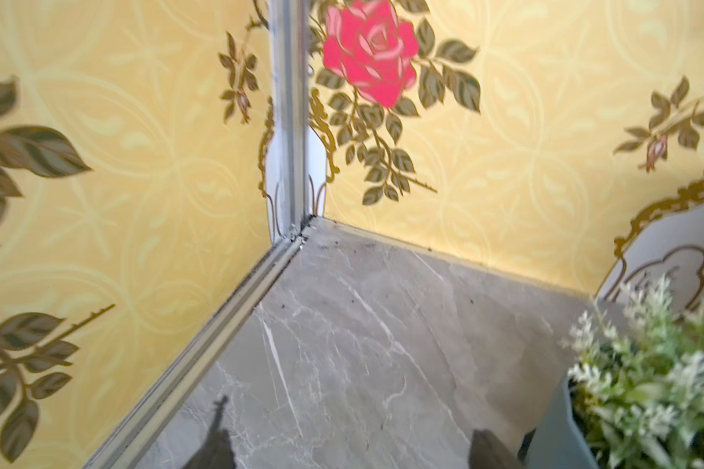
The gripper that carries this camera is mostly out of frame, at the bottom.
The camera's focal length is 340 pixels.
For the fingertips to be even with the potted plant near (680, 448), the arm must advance 0.038m.
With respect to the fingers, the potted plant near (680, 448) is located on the right.
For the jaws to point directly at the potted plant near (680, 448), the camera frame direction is down.
